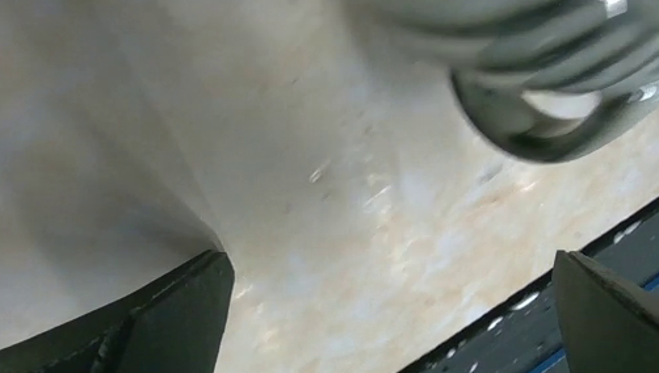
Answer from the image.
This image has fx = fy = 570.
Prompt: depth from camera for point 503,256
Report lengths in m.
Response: 0.223 meters

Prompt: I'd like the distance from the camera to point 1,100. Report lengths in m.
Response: 0.112 meters

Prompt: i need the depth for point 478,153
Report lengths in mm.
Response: 182 millimeters

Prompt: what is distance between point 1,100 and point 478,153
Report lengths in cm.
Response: 13.0 centimeters

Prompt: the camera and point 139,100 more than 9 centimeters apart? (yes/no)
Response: yes

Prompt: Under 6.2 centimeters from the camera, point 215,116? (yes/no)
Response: no

